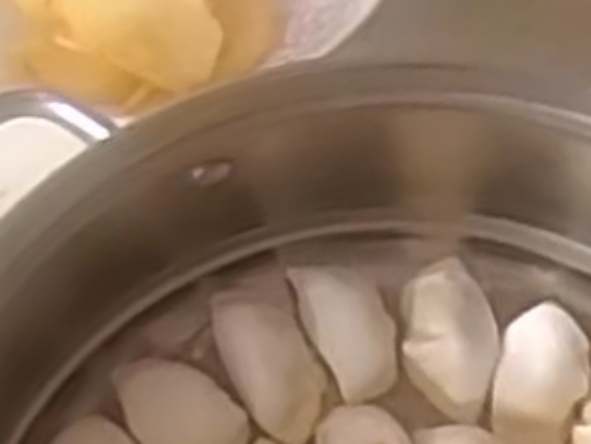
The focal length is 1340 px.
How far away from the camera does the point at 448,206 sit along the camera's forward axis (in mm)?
449

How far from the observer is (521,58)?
0.491 m

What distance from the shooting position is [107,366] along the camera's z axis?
423 mm

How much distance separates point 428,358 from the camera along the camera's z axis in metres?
0.410

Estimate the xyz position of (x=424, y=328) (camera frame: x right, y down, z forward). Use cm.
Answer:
(3.9, 3.2, 41.1)

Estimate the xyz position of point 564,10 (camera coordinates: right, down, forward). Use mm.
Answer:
(99, -78, 500)

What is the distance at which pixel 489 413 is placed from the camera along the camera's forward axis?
40.8 cm

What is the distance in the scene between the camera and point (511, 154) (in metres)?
0.434

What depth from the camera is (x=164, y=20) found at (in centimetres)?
45.6

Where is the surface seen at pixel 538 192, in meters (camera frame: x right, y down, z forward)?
(0.077, -0.010, 0.431)

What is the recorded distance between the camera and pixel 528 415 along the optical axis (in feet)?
1.315

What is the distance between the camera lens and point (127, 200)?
43.0 centimetres
